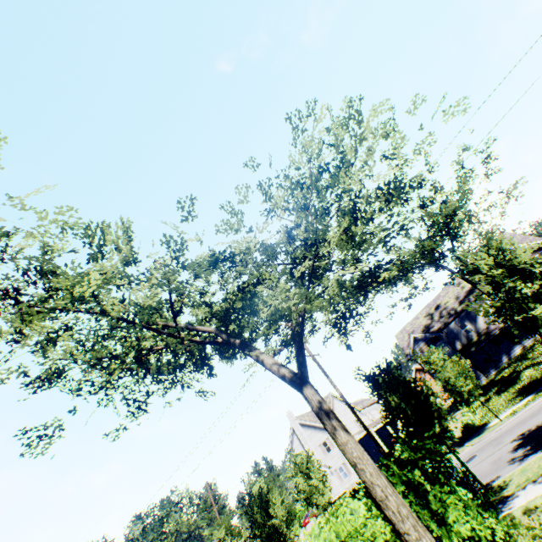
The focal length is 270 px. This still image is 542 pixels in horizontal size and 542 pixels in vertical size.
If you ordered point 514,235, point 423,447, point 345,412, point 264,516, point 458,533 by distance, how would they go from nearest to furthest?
point 458,533 < point 423,447 < point 264,516 < point 514,235 < point 345,412

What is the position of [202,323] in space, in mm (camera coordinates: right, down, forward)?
(-2899, 2251, 11523)

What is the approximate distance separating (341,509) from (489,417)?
2256 cm

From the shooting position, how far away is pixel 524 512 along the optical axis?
8312mm

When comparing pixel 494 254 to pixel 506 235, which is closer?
pixel 494 254

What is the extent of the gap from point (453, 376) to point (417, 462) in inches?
620

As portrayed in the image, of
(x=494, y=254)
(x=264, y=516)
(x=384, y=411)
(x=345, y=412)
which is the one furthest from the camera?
(x=345, y=412)

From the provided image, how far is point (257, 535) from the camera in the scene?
639 inches

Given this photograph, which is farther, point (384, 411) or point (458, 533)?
point (384, 411)

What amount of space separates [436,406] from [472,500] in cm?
490

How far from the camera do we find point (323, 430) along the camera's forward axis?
132ft

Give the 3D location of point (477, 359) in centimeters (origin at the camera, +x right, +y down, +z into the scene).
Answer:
(2518, 1081, 3309)

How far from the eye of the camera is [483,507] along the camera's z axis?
7.68m

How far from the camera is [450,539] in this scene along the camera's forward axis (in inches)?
229

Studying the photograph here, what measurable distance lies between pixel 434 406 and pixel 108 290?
1385 cm

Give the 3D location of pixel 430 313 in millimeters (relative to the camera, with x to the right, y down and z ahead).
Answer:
(23489, 6293, 39875)

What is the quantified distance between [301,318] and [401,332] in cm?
4159

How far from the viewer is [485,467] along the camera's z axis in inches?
541

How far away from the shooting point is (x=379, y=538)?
5.00 meters

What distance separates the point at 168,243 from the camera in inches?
299

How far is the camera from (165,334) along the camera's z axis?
26.6ft

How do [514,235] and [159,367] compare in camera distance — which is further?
[514,235]

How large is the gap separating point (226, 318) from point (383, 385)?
8777mm
